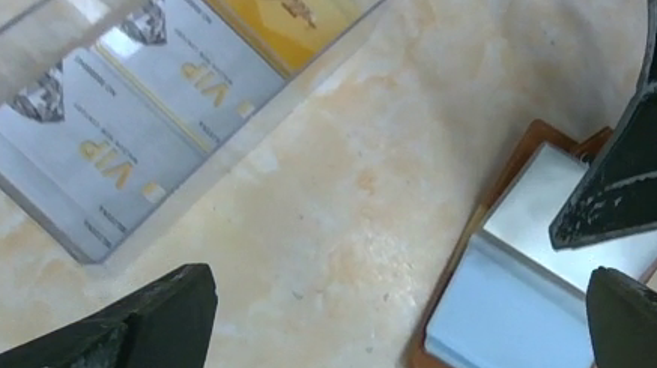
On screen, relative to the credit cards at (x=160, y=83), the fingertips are lower.
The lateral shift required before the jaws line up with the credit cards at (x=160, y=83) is 4.6 in left.
